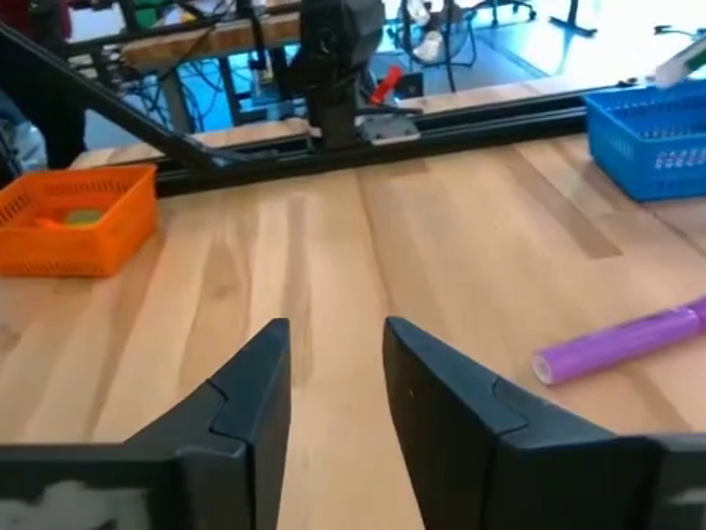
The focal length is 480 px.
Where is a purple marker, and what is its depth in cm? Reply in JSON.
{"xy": [631, 339], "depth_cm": 25.4}
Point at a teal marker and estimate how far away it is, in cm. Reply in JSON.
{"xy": [683, 66], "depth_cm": 38.9}
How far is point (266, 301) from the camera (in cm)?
35.3
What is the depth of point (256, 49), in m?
1.387
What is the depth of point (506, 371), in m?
0.267
